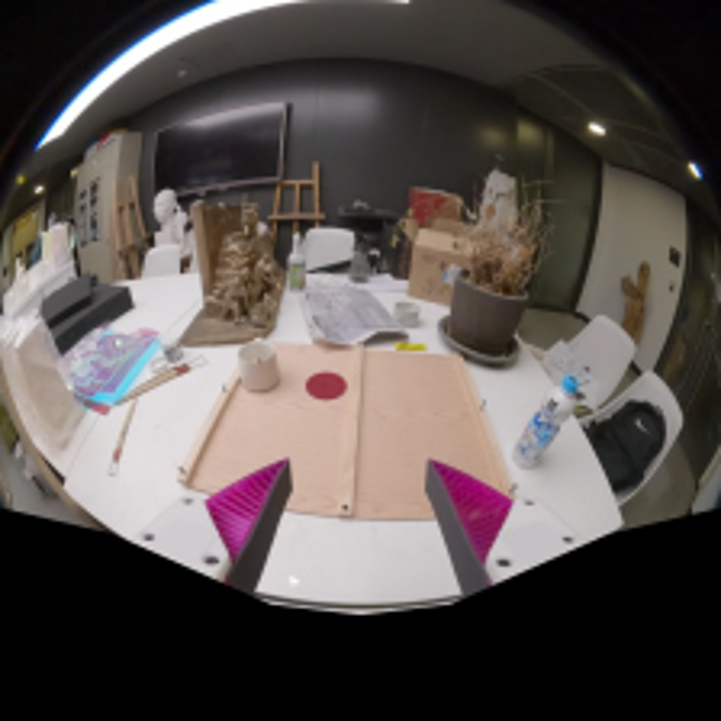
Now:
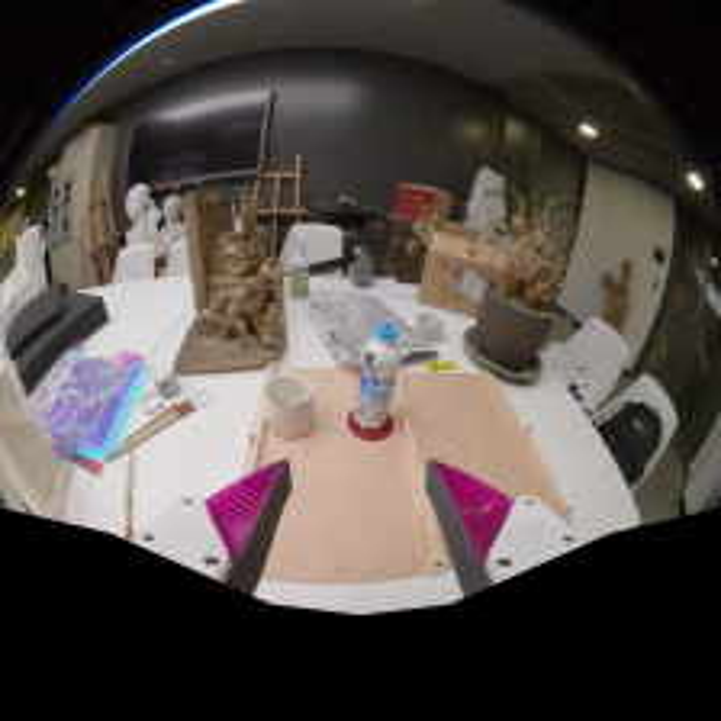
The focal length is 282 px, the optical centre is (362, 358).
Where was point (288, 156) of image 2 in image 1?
[306, 163]
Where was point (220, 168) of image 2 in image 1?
[242, 176]
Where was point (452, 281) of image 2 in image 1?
[437, 274]
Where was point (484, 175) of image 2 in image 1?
[494, 178]
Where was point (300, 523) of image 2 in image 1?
[244, 453]
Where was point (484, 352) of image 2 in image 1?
[455, 336]
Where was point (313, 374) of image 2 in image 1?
[290, 348]
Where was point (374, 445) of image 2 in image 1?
[324, 403]
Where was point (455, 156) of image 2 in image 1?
[468, 160]
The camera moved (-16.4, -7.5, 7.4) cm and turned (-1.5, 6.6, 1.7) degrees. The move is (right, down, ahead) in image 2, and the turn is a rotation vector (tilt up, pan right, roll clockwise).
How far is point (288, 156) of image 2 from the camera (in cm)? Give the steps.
In image 1: (306, 163)
Lens distortion: too large to triangulate
Estimated depth ≈ 189.1 cm
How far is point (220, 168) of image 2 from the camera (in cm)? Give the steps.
In image 1: (242, 176)
Lens distortion: too large to triangulate
Estimated depth ≈ 175.9 cm
